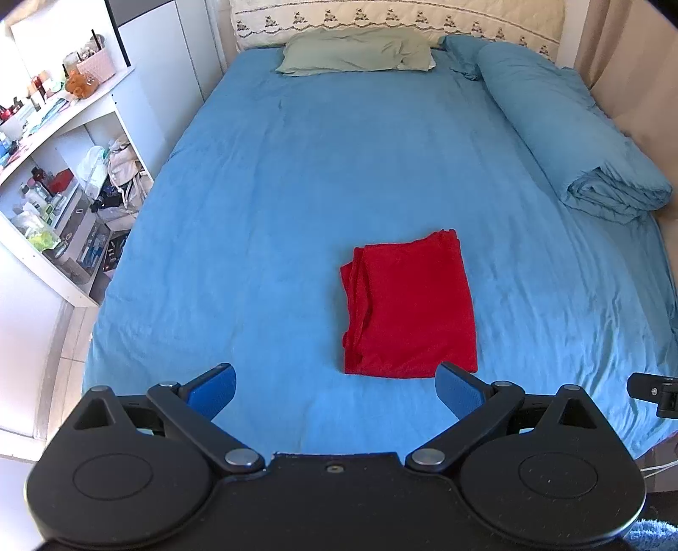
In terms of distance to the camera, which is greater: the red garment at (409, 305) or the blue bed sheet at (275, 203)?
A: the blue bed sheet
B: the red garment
A: the blue bed sheet
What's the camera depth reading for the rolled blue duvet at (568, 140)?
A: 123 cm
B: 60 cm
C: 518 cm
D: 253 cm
B: 60 cm
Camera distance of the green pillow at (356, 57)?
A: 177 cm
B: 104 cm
B: 104 cm
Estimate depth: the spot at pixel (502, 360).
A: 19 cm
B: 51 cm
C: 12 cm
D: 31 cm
B: 51 cm
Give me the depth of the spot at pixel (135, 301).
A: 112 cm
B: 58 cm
B: 58 cm
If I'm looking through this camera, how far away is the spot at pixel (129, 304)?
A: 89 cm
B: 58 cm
B: 58 cm
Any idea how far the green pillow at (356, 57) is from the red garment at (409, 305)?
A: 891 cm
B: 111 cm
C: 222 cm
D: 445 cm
B: 111 cm
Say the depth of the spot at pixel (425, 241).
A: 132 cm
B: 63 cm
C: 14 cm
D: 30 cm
B: 63 cm
